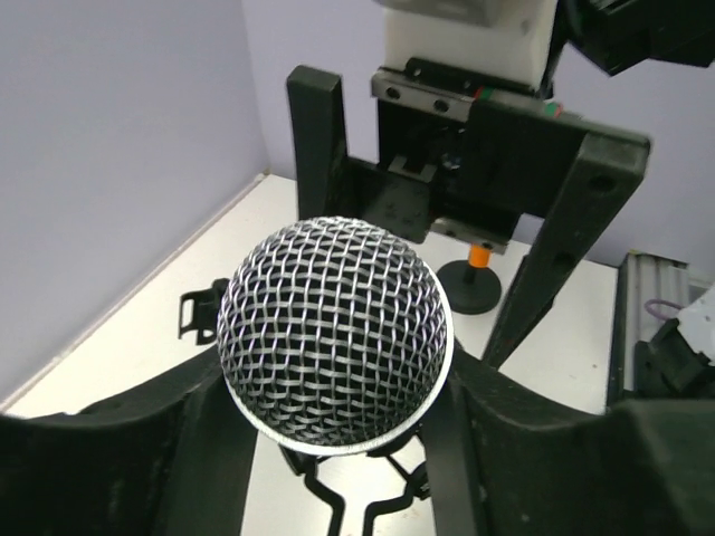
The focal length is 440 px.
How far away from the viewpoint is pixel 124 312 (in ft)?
2.236

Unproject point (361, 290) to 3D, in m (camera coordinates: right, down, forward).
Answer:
(0.000, 0.004, 0.097)

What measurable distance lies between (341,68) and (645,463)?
830 millimetres

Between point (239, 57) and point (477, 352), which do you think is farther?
point (239, 57)

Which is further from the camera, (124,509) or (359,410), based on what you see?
(359,410)

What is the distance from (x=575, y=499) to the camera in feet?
0.153

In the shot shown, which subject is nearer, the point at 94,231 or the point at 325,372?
the point at 325,372

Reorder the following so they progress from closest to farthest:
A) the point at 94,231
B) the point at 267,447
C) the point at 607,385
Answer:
the point at 267,447 → the point at 607,385 → the point at 94,231

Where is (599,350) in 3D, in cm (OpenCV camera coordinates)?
(34.4, 11.1, 62.6)

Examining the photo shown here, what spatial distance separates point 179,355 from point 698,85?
795mm

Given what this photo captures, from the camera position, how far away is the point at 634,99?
2.004 feet

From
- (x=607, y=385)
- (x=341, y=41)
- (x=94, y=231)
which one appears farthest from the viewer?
(x=341, y=41)

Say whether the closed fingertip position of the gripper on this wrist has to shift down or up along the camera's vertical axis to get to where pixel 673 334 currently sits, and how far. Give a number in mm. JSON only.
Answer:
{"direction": "down", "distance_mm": 49}

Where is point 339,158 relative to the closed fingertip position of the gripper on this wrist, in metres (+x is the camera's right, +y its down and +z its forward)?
(-0.003, -0.067, 0.035)

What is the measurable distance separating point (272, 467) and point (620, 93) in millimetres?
682

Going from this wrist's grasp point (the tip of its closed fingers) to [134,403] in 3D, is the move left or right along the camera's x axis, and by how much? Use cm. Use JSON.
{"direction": "left", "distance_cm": 3.4}

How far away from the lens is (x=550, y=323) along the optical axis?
26.05 inches

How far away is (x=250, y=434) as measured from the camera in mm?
125

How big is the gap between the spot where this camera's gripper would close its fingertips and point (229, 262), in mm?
649

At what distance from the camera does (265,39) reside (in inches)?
31.22

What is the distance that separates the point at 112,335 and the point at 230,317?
65.1 centimetres

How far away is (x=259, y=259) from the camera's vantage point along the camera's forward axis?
0.339ft

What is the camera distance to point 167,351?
2.063ft

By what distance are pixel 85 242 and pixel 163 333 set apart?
0.556 feet

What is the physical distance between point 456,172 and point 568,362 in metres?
0.513

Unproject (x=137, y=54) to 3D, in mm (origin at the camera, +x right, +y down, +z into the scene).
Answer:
(-314, -310, 611)

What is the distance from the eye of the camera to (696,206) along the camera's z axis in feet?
2.205
